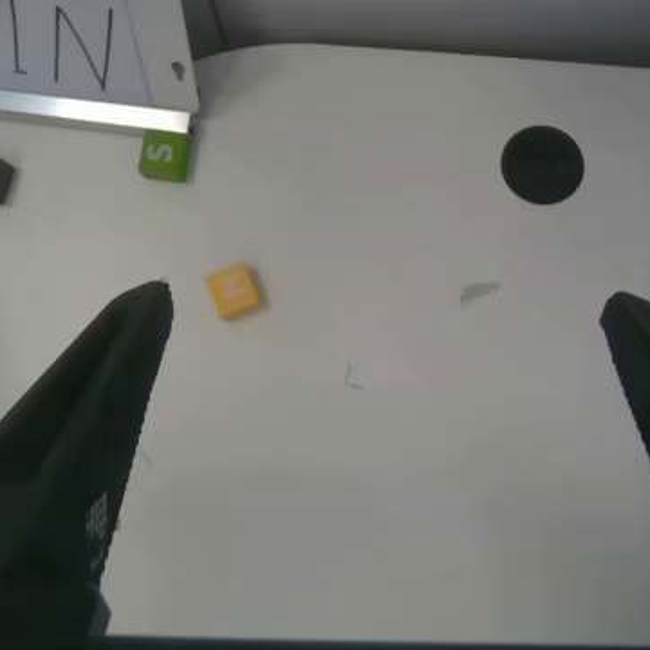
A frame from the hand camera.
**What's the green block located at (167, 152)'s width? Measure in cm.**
3.4cm

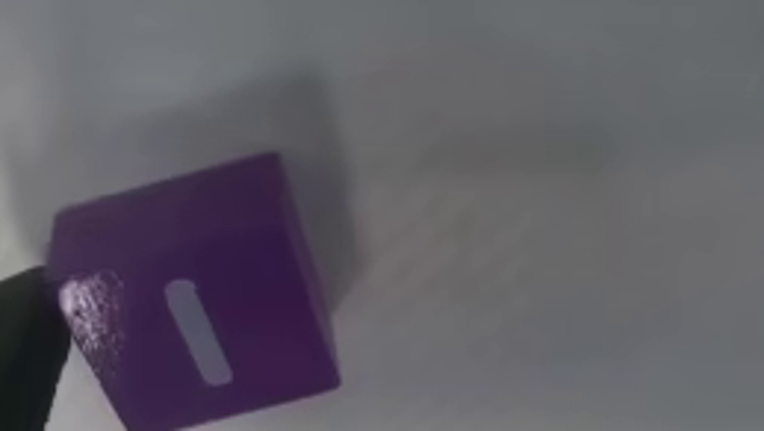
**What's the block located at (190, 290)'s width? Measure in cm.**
3.0cm

